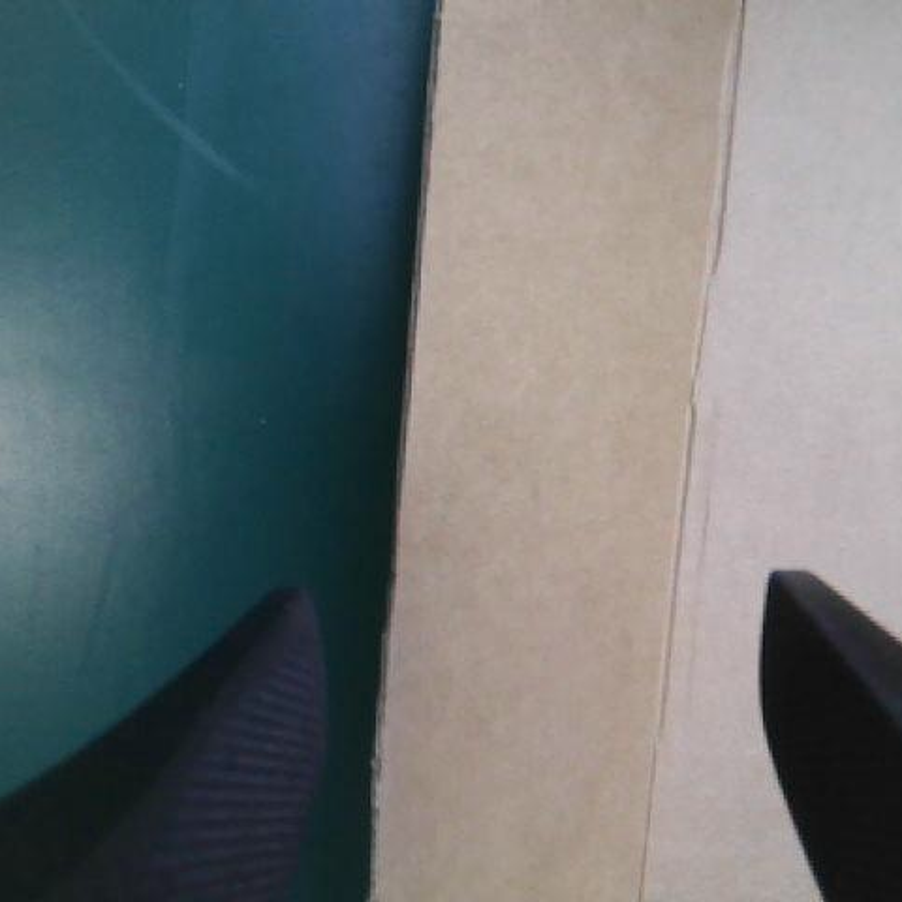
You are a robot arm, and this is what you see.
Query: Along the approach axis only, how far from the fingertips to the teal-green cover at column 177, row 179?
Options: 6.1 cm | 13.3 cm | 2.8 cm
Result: 13.3 cm
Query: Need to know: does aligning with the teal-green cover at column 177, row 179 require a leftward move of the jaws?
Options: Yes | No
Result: Yes
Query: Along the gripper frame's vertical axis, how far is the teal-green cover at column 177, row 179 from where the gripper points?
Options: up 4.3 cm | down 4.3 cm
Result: up 4.3 cm
